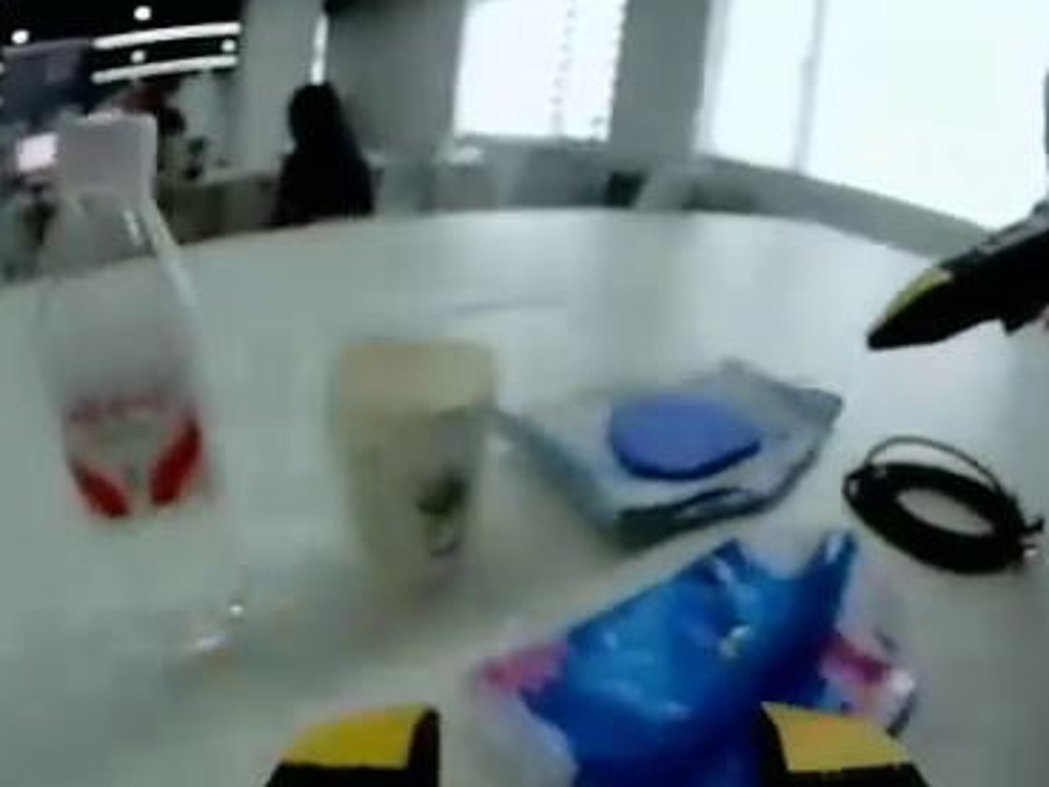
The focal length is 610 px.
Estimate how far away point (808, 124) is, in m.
2.30
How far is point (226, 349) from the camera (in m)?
0.42
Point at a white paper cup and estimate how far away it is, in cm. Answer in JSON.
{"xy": [411, 403], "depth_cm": 19.2}
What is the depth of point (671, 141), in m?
2.86
